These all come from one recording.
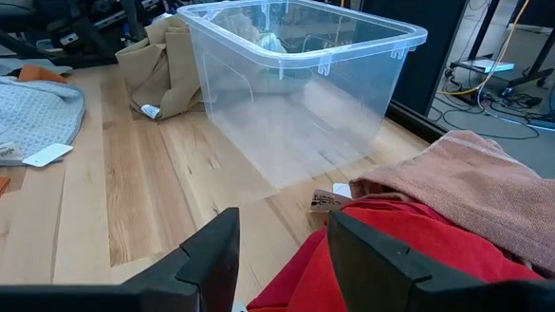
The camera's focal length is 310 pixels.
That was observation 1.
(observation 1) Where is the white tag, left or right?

left

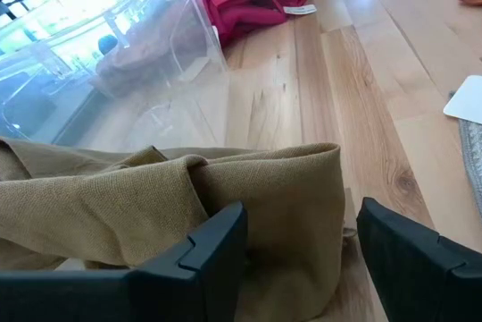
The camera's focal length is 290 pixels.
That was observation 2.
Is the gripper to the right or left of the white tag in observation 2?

left

